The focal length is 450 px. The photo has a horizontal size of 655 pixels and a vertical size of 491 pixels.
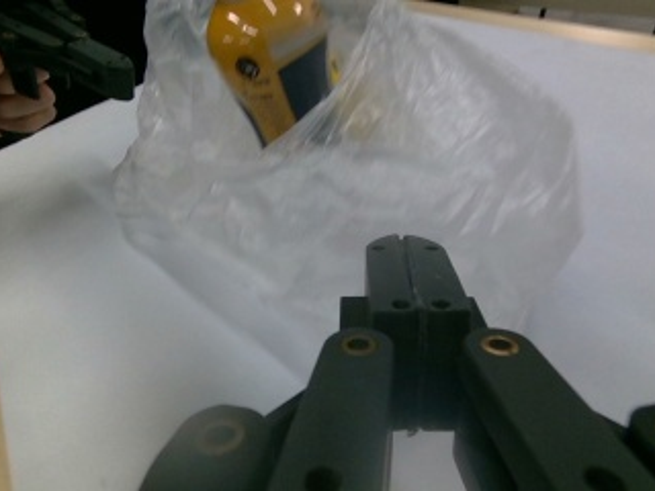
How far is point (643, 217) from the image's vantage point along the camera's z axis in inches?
9.07

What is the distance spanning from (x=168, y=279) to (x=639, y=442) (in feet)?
0.907

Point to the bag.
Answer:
(389, 162)

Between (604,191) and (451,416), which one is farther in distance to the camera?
(604,191)

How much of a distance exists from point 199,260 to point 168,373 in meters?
0.078

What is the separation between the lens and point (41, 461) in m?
0.221

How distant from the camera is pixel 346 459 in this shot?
0.160ft

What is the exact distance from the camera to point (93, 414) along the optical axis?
0.233m

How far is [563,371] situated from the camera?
0.604 feet

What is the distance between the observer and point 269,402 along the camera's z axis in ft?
0.685

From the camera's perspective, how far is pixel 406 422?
79mm

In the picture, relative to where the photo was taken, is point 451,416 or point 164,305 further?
point 164,305

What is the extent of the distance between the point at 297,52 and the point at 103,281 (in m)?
0.203

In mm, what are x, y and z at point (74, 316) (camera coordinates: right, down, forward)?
(-158, 44, 291)

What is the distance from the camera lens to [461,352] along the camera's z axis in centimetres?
6.9

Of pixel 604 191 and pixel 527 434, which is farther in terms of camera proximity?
pixel 604 191

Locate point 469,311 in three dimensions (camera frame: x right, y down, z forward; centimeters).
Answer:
(2.6, 1.2, 7.9)
